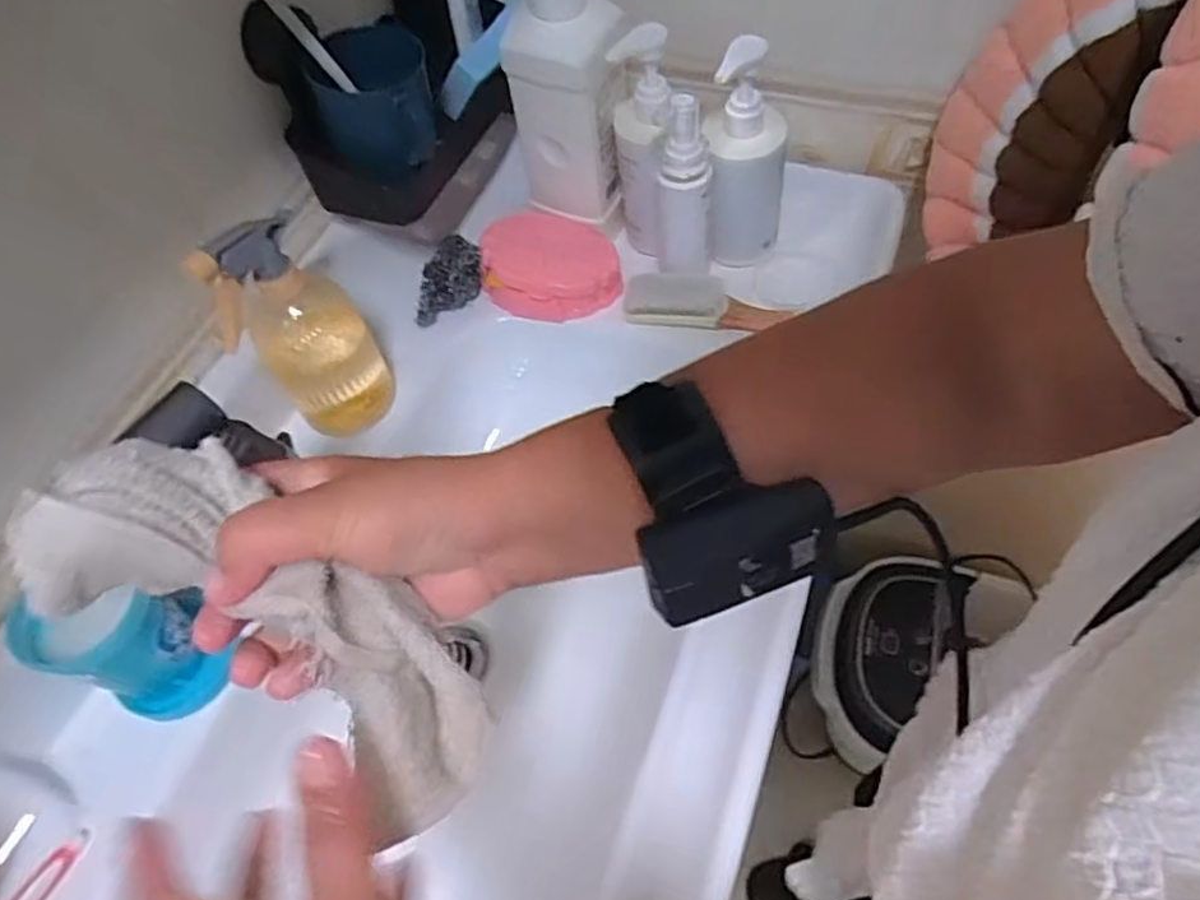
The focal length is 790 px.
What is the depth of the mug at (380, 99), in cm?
59.6
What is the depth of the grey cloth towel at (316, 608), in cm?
28.7
